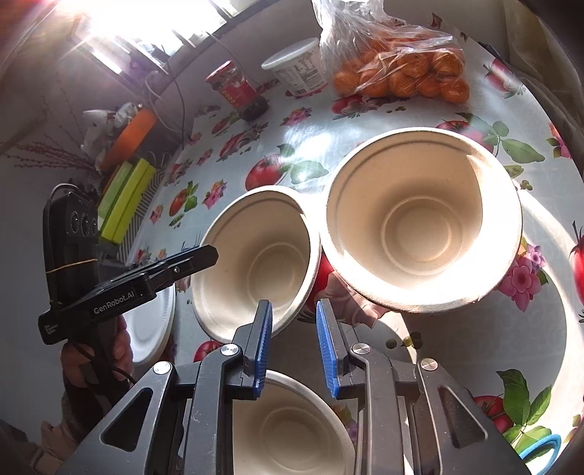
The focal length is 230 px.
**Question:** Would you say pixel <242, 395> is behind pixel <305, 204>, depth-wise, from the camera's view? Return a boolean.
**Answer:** False

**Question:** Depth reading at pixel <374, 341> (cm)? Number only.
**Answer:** 14.1

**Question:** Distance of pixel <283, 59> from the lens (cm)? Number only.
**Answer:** 27.1

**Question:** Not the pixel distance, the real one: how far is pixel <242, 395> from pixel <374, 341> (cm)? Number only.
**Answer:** 10.8

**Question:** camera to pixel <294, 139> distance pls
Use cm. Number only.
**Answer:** 29.4

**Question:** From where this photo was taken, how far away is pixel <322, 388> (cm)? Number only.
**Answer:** 14.6

